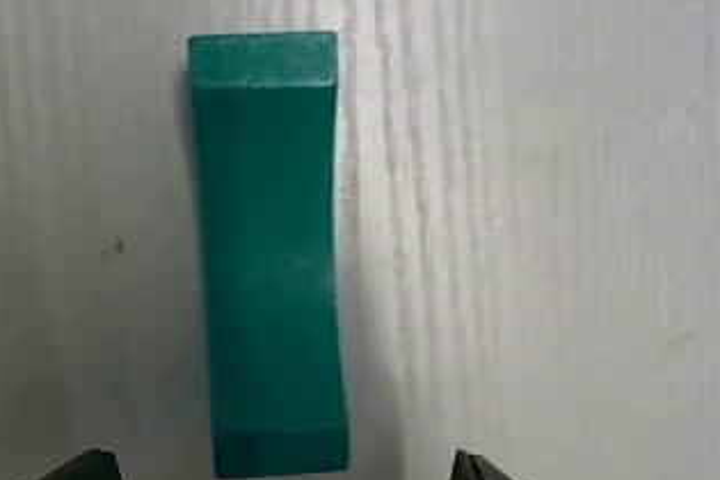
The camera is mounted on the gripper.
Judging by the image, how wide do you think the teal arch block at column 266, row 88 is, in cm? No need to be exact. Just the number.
2

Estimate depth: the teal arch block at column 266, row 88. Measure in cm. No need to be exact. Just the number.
15

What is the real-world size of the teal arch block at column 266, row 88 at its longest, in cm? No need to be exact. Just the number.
7

